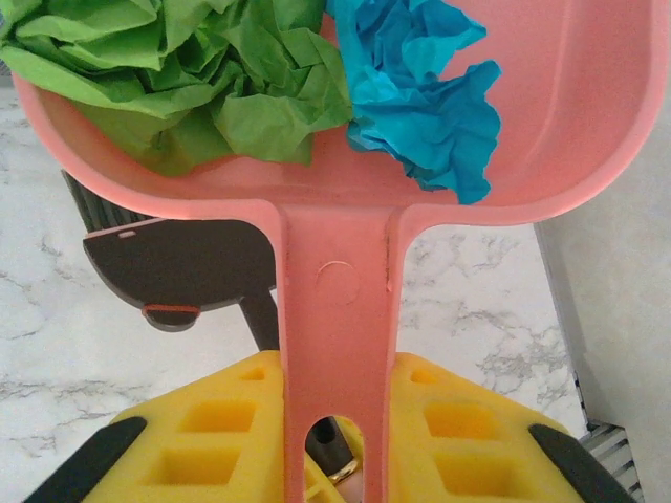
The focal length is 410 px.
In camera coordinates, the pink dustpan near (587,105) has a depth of 3.9 in.
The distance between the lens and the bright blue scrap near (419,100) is 3.7 in.
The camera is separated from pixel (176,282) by 9.0 in.
